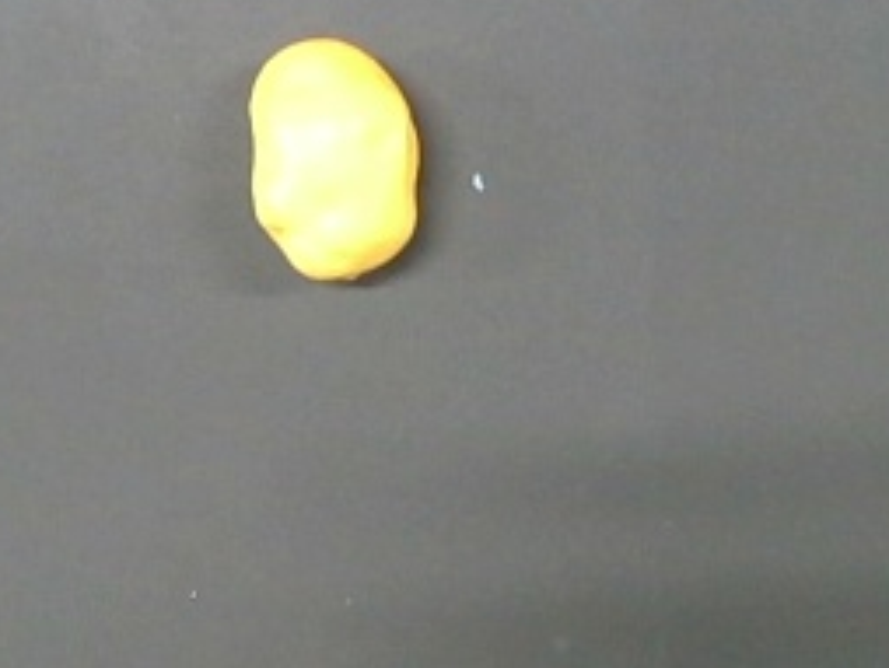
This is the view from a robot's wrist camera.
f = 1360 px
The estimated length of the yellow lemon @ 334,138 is 9.2 cm.
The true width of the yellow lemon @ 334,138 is 6.3 cm.
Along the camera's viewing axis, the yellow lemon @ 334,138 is 51.4 cm out.
